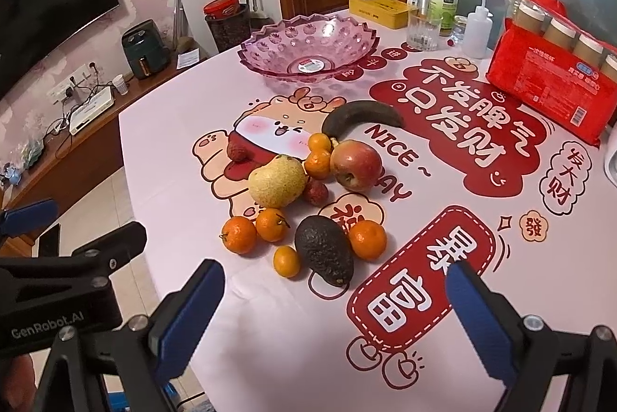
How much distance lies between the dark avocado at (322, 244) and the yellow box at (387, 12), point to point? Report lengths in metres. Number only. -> 0.642
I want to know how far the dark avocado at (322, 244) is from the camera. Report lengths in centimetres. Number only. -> 28.9
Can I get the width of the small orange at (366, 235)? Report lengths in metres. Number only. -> 0.040
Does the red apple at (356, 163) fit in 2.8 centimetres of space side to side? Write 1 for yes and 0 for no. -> 0
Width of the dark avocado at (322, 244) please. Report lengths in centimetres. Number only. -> 7.5
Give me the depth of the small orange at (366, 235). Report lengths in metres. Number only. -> 0.308
